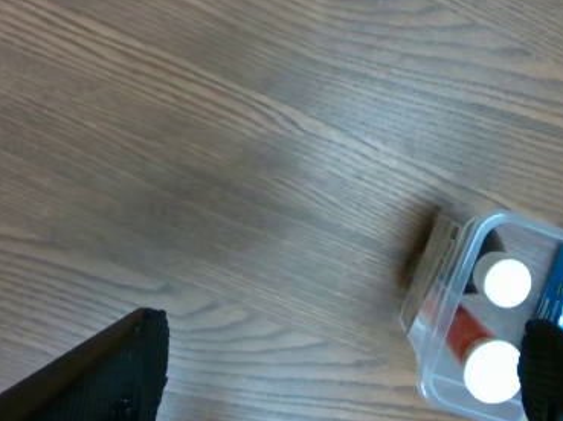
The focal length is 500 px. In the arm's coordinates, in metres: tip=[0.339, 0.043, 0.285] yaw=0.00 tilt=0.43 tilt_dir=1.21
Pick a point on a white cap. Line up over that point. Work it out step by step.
White cap: at (490, 379)
Going straight down, the gripper lands at: (279, 185)
Error right in the picture ≈ 0.109 m
Error up in the picture ≈ -0.093 m
Picture right, in the arm's axes = (cos(yaw), sin(yaw)) = (cos(0.00), sin(0.00)) = (1.000, 0.000)
Picture up, in the arm's axes = (-sin(yaw), cos(yaw)) = (0.000, 1.000)
Move = error right * picture right + error up * picture up = 0.109 * (1.000, 0.000) + (-0.093) * (0.000, 1.000) = (0.109, -0.093) m
Goal = tip + move = (0.339, 0.043) + (0.109, -0.093) = (0.448, -0.050) m
Distance to move = sqrt(0.109^2 + (-0.093)^2) = 0.143 m
Lined up before the move (within 0.02 m)? 0.143 >= 0.02, so no
